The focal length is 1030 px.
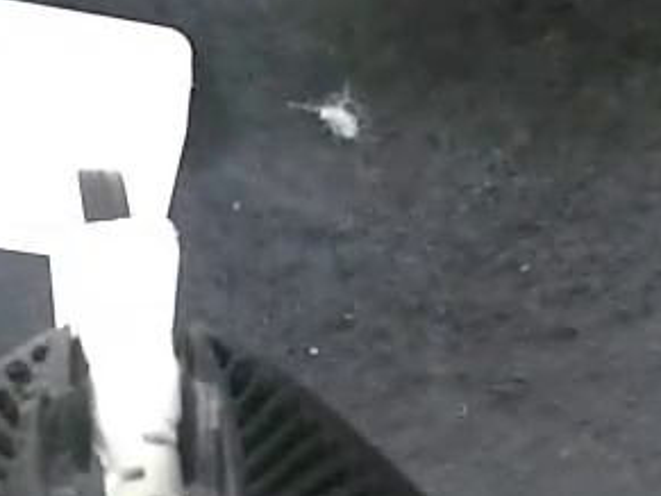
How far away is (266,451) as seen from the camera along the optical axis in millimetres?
108

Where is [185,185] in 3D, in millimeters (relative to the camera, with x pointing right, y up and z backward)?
(-22, 9, -154)

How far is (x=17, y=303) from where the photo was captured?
0.168 meters

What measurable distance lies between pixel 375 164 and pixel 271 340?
4.2 centimetres

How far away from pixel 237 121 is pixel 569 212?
0.054 meters

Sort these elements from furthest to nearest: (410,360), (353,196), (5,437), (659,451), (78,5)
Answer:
(659,451) > (410,360) > (353,196) > (78,5) > (5,437)

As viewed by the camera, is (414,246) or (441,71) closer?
(441,71)

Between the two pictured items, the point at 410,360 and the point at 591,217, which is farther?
the point at 410,360

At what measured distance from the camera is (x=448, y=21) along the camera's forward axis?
0.139 metres

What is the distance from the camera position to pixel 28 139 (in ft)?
0.428

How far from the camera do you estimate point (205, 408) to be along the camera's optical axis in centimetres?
11.8

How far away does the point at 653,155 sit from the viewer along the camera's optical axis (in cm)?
15.8

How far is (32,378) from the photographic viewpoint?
11.6cm

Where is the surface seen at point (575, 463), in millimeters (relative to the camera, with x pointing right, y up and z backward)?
(48, -42, -212)

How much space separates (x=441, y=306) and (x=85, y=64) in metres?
0.077

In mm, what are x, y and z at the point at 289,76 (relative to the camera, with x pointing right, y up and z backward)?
(-6, 24, -142)

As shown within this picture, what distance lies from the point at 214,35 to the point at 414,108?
31 mm

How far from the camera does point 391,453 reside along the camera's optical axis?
0.677 ft

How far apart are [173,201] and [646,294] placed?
0.263 feet

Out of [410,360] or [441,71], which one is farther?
[410,360]

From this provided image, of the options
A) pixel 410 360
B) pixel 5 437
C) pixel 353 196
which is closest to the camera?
pixel 5 437

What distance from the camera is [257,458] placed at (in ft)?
0.352

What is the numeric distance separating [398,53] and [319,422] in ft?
0.179
